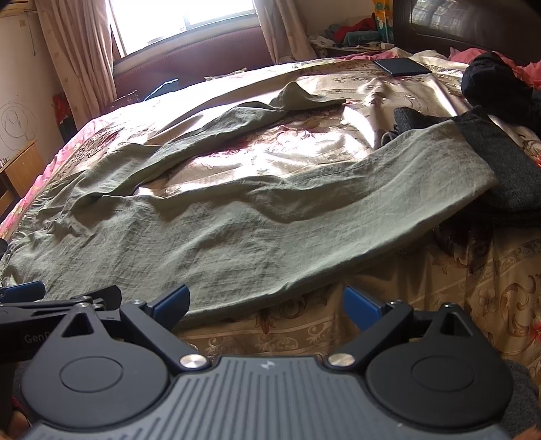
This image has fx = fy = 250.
Would the bedspread seen at (473, 304) be farther from the viewpoint than point (56, 157)? True or false? false
Nearer to camera: point (395, 324), or point (113, 205)? Tell me briefly. Point (395, 324) is nearer the lens.
How far apart are point (365, 203) and point (380, 358) in real space, point to point? Tell me briefly. Just about 0.191 meters.
